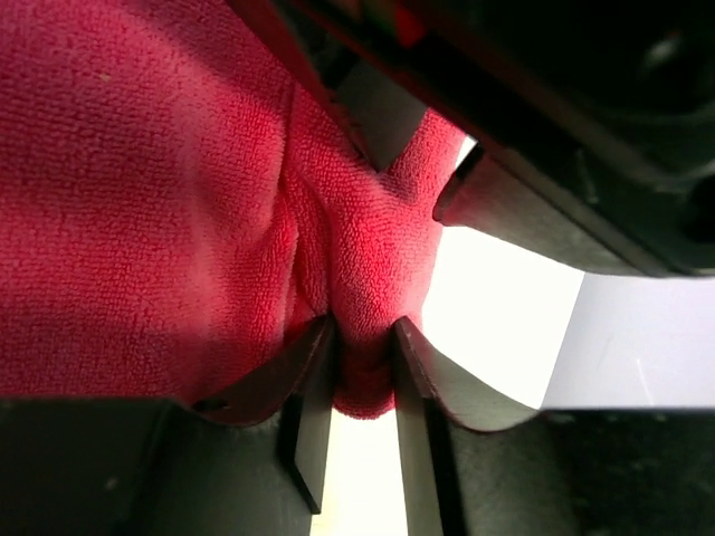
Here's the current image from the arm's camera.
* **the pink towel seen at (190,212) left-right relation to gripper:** left
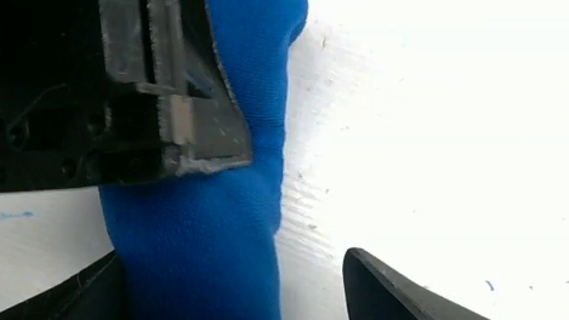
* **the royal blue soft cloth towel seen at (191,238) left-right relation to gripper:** left
